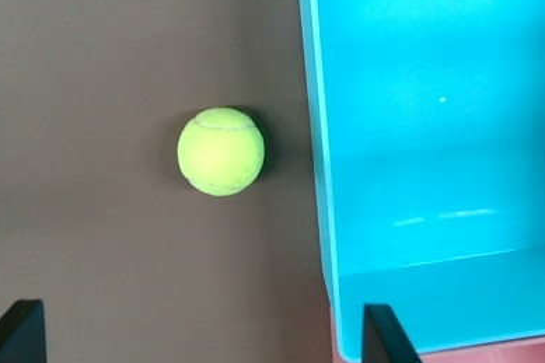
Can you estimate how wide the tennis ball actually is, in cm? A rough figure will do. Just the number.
7
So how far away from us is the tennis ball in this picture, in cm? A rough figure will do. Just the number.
39
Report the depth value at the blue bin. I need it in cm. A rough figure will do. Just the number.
45
